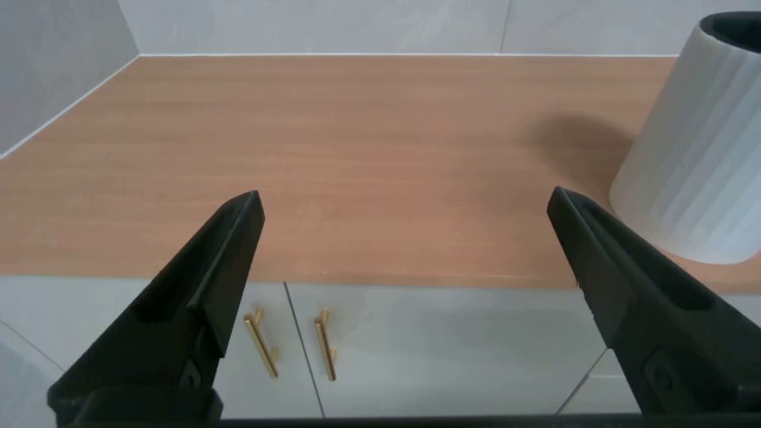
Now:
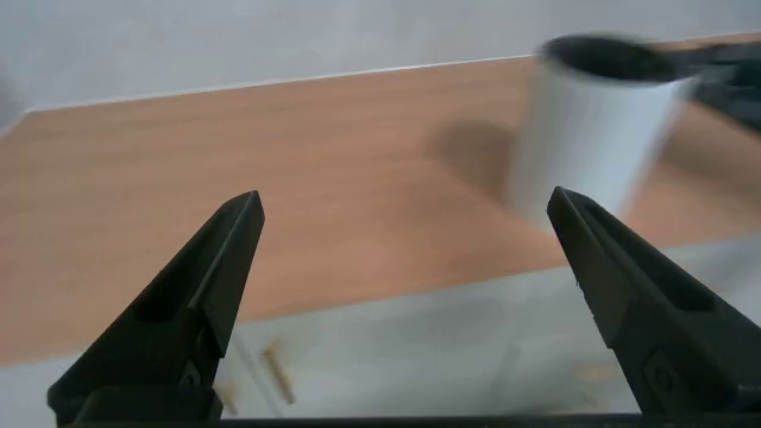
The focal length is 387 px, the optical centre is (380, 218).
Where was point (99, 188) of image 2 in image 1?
[185, 131]
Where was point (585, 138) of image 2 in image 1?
[743, 132]
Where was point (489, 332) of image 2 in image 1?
[560, 351]
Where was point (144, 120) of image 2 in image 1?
[236, 75]
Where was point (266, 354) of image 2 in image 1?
[317, 323]
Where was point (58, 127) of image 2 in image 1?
[161, 74]
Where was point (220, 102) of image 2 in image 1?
[310, 67]
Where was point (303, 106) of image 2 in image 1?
[393, 79]
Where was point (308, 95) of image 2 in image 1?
[399, 69]
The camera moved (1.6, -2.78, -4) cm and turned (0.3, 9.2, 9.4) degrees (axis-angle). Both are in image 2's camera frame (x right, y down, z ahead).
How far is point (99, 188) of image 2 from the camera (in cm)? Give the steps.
Same point in image 1: (185, 131)
Lens distortion: small
Corrected for the turn = (185, 131) rotated by (-0.3, -9.2, -9.4) degrees = (87, 166)
Shift in y = 166 - 188 = -22 px
Pixels from centre = 166 - 218 = -52 px
Depth = (focal length * move down - pixels from centre * move ahead) / shift = (387 * (-2.78) - (-52) * (-4)) / (-22) = (-1075.86 - 208) / (-22) = -1283.86 / (-22) = 58.4 cm
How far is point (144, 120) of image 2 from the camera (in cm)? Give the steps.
Same point in image 1: (236, 75)
Lens distortion: small
Corrected for the turn = (236, 75) rotated by (-0.3, -9.2, -9.4) degrees = (137, 98)
Shift in y = 98 - 120 = -22 px
Pixels from centre = 98 - 218 = -120 px
Depth = (focal length * move down - pixels from centre * move ahead) / shift = (387 * (-2.78) - (-120) * (-4)) / (-22) = (-1075.86 - 480) / (-22) = -1555.86 / (-22) = 70.7 cm
